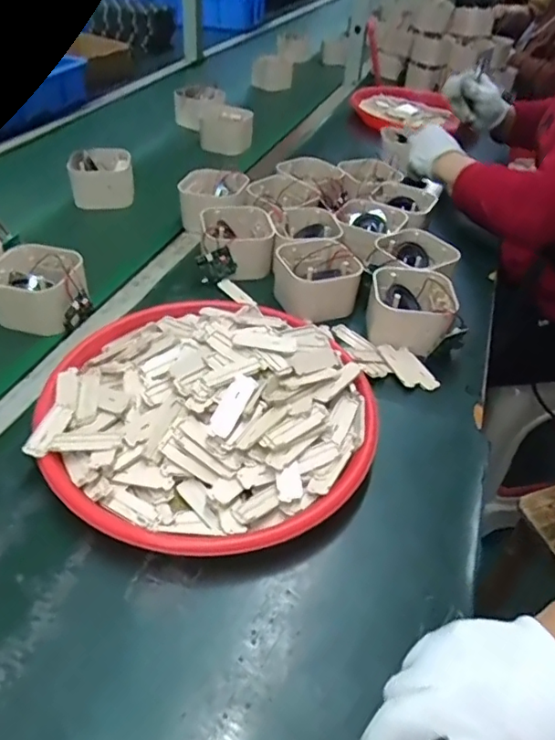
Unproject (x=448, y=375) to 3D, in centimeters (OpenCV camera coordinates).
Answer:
(18.2, 0.6, 57.4)

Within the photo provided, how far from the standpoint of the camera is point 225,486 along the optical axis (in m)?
0.43

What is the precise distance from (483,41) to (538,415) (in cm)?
93.0

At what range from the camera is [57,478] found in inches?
16.33

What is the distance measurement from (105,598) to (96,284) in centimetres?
113.7

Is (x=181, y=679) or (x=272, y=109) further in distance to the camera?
(x=272, y=109)

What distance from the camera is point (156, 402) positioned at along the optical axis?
456 mm

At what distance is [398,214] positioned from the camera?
741 mm

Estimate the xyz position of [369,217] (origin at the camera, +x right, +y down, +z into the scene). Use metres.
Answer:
(0.126, -0.209, 0.742)

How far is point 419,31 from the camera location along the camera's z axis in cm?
139.5

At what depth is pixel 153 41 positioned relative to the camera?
144.5 centimetres

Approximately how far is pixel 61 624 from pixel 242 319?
0.31 m

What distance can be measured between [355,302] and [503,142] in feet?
2.22

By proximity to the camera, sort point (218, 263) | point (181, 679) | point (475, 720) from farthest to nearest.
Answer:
point (218, 263)
point (181, 679)
point (475, 720)

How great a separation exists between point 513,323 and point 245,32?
1.31 meters

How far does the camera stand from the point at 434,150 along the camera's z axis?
0.93 metres

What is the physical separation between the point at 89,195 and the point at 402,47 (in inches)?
40.02

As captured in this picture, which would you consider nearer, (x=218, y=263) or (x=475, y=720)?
(x=475, y=720)

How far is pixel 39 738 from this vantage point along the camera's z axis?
12.43 inches

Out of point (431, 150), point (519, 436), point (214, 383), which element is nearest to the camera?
point (214, 383)

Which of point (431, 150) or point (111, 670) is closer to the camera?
point (111, 670)

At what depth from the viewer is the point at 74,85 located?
1.07 meters

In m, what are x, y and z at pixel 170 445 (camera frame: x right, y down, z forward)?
(-0.087, 0.061, 0.441)
